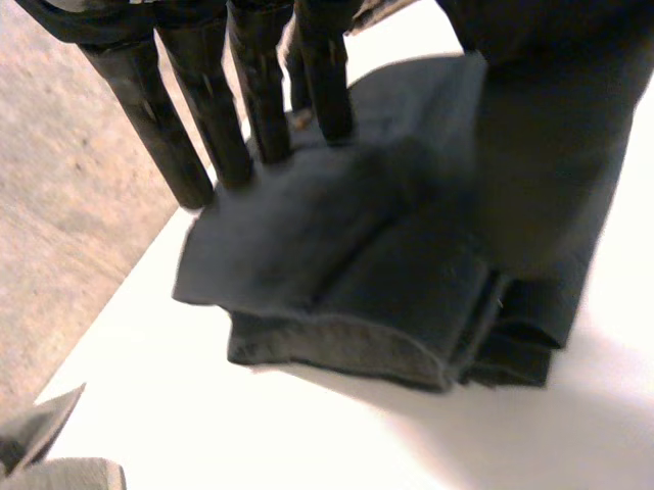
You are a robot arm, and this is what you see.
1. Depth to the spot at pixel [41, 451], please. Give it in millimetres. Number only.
395
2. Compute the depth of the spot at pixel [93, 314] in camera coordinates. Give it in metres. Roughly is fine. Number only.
0.60
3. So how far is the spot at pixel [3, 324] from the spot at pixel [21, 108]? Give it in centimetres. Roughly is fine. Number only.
29
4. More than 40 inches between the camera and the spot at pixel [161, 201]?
No.
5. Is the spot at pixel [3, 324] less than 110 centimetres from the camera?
Yes.
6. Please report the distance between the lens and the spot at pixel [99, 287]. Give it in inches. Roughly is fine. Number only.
24
